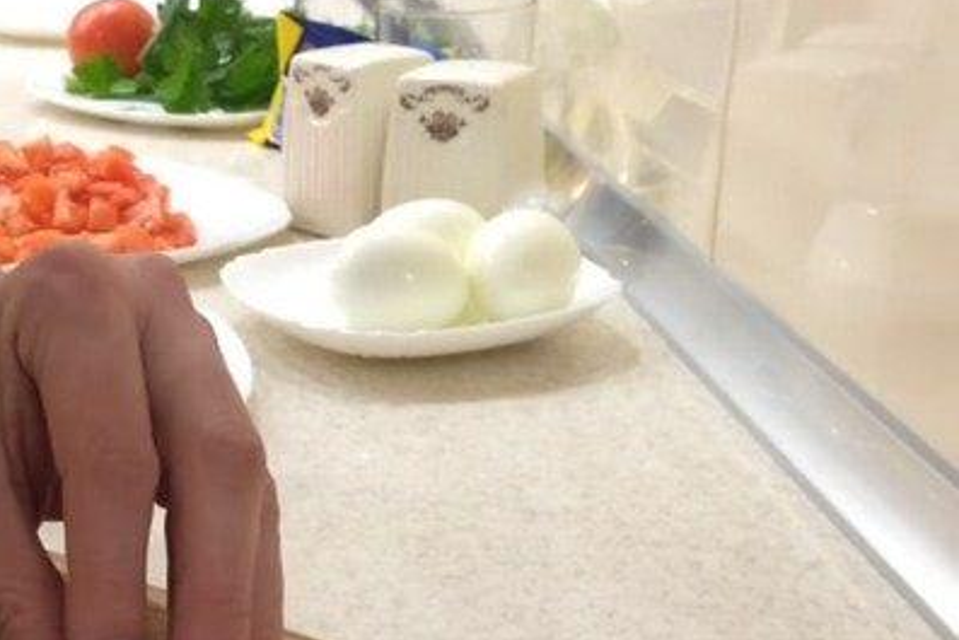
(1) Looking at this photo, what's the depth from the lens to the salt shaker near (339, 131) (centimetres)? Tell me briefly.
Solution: Around 129.7cm.
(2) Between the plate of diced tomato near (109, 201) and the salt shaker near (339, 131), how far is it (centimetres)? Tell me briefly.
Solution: Around 9.6cm.
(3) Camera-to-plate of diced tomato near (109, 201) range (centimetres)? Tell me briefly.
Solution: Depth: 131.6cm.
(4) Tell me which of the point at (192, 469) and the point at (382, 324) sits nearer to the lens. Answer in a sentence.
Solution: That would be the point at (192, 469).
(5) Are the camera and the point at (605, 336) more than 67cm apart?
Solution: yes
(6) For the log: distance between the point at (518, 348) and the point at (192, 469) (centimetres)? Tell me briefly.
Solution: Roughly 32.4cm.
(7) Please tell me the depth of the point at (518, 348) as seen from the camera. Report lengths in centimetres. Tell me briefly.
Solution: Looks like 117.6cm.
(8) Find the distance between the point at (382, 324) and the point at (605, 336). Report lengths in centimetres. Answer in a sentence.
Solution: I'd say 8.6cm.
